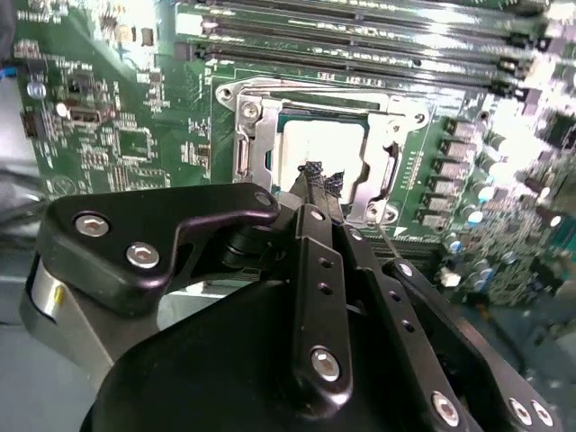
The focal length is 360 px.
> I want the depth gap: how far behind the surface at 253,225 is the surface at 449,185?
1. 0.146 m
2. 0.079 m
2
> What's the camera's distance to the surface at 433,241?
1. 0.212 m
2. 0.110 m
1
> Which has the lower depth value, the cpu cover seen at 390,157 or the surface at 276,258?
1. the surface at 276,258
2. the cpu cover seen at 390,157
1
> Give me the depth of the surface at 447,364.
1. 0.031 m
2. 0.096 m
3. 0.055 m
2
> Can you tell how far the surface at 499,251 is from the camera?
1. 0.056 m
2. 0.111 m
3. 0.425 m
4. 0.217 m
4
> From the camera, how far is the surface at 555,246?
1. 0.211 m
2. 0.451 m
1
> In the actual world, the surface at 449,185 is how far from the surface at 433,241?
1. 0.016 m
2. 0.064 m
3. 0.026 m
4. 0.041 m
4
